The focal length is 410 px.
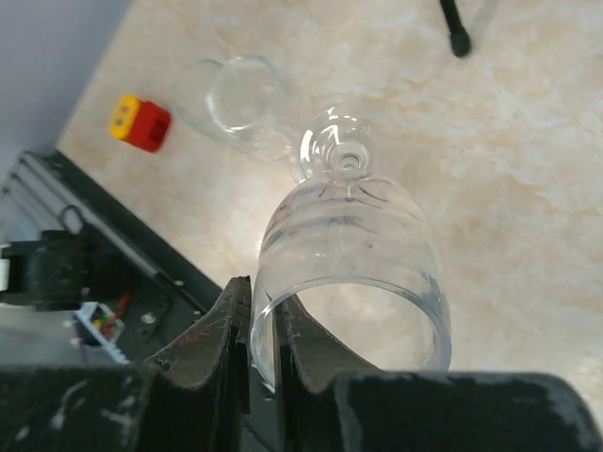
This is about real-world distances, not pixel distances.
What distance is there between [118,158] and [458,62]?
0.455m

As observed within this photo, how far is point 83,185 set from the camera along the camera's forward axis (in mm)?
595

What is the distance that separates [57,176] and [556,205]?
0.663 m

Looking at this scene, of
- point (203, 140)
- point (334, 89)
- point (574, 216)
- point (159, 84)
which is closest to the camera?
point (574, 216)

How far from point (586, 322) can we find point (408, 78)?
279 mm

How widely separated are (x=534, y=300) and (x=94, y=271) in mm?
460

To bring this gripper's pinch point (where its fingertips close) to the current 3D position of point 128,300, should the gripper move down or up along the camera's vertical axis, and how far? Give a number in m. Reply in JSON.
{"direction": "down", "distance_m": 0.077}

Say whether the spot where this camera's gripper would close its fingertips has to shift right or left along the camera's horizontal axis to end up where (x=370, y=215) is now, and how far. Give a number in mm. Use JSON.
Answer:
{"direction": "right", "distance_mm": 37}

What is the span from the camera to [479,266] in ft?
1.270

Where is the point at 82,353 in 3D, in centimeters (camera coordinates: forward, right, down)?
(54.0, -30.4, 17.7)

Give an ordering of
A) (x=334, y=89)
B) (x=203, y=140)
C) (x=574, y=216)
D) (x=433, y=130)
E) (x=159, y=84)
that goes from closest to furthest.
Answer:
(x=574, y=216)
(x=433, y=130)
(x=334, y=89)
(x=203, y=140)
(x=159, y=84)

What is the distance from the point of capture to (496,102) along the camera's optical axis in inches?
15.80

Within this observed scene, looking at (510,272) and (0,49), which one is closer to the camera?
(510,272)

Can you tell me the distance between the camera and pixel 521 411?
0.108 feet

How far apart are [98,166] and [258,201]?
0.918ft

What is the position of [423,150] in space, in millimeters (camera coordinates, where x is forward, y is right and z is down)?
(420, 122, -76)

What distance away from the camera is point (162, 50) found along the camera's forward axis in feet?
1.867

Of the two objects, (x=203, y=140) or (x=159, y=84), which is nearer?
(x=203, y=140)

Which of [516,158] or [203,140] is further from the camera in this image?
[203,140]

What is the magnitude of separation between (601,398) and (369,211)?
1.093 ft

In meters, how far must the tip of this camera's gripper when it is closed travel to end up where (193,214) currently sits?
0.385

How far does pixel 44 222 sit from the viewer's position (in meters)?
0.604

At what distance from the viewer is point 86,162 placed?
0.596m

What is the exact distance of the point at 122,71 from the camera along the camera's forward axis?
0.593m

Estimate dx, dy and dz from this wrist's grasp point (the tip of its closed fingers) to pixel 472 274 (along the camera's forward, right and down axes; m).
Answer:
(0.240, 0.172, 0.024)

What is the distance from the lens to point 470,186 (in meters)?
0.399

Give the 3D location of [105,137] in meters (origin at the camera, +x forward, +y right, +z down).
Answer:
(0.587, -0.292, -0.133)
